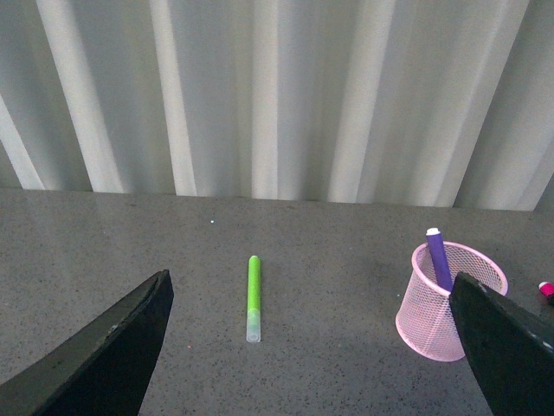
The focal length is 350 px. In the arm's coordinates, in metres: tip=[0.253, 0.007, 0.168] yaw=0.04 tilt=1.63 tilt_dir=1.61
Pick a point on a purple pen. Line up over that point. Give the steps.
Purple pen: pixel (435, 243)
Spot straight below the gripper: below the picture
Gap right in the picture ≈ 0.168 m
Gap up in the picture ≈ 0.235 m
Picture right, in the arm's axes = (cos(yaw), sin(yaw)) = (cos(0.04), sin(0.04)) = (0.999, 0.040)
Picture up, in the arm's axes = (-sin(yaw), cos(yaw)) = (-0.040, 0.999)
Move = gap right × picture right + gap up × picture up = 0.168 × (0.999, 0.040) + 0.235 × (-0.040, 0.999) = (0.158, 0.241) m
Goal = tip + move = (0.253, 0.007) + (0.158, 0.241) = (0.411, 0.248) m
Distance to move = √(0.158² + 0.241²) = 0.288 m
Lined up before the move (within 0.02 m)? 0.288 ≥ 0.02, so no
